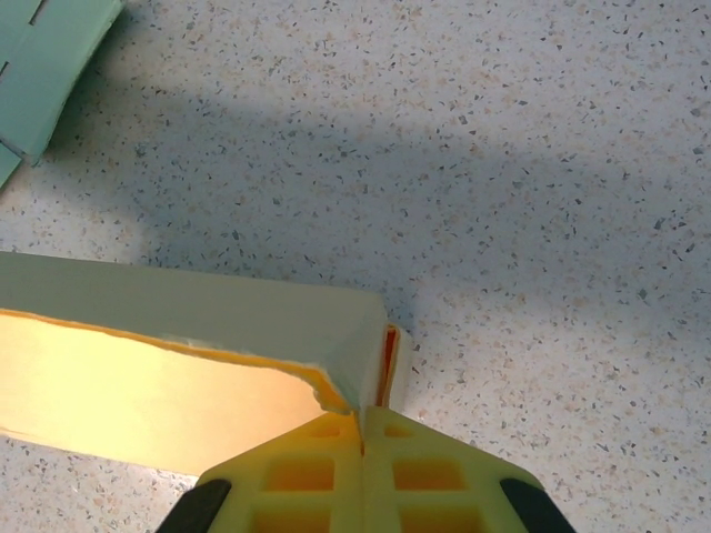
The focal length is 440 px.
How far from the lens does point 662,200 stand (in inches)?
7.47

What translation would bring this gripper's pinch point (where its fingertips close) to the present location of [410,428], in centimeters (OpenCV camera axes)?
(0.9, -0.5, -1.3)

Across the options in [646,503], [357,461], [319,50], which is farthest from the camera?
[319,50]

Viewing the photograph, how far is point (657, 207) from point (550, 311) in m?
0.065

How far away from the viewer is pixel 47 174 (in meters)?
0.237

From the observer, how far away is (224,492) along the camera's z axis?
6.0 centimetres

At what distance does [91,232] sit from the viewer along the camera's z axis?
230 millimetres

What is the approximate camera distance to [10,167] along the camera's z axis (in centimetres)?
23.9

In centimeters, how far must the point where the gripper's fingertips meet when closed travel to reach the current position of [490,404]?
11.9

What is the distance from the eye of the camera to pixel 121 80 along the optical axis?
235 mm

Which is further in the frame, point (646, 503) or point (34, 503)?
point (34, 503)

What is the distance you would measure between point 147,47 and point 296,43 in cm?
8.4

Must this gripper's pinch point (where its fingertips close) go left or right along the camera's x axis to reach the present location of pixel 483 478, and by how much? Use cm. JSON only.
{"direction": "right", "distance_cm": 1.7}

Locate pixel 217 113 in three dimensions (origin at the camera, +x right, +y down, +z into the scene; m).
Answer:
(-0.073, -0.082, 0.225)

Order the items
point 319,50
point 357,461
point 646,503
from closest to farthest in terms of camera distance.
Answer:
point 357,461 < point 646,503 < point 319,50

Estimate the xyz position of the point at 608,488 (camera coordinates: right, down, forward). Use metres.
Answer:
(0.107, 0.093, 0.184)

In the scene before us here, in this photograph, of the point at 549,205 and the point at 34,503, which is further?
the point at 34,503

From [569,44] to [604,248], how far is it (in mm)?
97

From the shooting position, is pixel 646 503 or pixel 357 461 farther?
pixel 646 503

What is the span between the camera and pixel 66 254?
9.16 inches

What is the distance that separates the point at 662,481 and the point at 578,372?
55mm

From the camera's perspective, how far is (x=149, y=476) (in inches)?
8.44

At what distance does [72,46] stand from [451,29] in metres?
0.208

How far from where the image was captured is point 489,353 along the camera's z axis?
196 mm

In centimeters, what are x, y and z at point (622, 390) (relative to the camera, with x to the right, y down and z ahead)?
(11.5, 5.2, 18.6)

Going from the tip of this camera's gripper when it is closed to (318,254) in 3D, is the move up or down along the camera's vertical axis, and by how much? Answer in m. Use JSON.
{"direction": "up", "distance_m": 0.042}

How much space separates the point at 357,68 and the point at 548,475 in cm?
21.0
